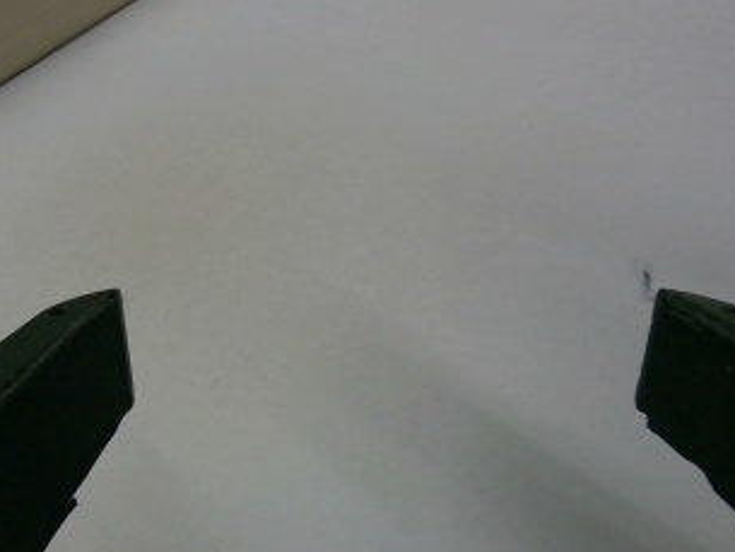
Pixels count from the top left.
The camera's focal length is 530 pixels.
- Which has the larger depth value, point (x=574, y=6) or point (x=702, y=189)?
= point (x=574, y=6)
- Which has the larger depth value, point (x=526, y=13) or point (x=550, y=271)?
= point (x=526, y=13)
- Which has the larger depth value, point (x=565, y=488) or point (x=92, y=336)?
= point (x=565, y=488)
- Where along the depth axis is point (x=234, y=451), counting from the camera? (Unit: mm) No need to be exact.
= 156
